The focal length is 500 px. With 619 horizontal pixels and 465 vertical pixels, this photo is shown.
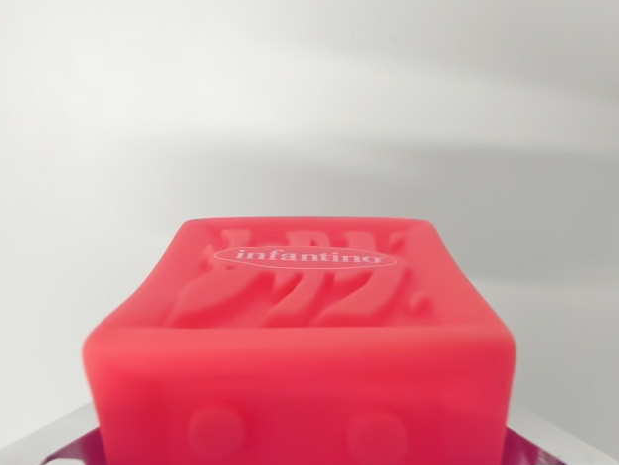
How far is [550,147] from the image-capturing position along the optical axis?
0.205 m

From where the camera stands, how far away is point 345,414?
7.0 cm

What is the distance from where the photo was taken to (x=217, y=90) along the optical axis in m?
0.202

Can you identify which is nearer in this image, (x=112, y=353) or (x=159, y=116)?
(x=112, y=353)

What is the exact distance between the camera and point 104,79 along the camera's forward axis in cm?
20.1

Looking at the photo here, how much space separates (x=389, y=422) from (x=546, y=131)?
172mm

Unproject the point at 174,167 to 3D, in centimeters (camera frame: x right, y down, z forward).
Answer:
(-5.6, -2.7, 21.1)

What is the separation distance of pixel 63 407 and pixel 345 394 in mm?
223

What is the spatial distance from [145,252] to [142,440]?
15.8cm

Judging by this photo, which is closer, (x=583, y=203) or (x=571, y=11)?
(x=571, y=11)

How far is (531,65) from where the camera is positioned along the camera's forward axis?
0.197 m

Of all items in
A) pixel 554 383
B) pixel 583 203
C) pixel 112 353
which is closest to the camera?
pixel 112 353

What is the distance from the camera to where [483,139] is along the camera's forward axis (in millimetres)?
205

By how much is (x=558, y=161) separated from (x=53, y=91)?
0.206 metres

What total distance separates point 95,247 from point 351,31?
0.140m

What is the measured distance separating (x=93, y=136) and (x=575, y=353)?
0.232 meters

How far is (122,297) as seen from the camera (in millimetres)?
228

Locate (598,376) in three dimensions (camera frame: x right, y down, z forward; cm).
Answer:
(13.5, 6.7, 23.5)

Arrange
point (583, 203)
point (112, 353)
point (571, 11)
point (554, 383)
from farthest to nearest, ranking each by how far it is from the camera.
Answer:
point (554, 383) → point (583, 203) → point (571, 11) → point (112, 353)

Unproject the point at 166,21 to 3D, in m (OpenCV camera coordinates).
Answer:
(-0.055, -0.081, 0.195)

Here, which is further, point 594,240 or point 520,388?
point 520,388

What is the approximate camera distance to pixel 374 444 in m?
0.071

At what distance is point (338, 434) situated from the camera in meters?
0.071
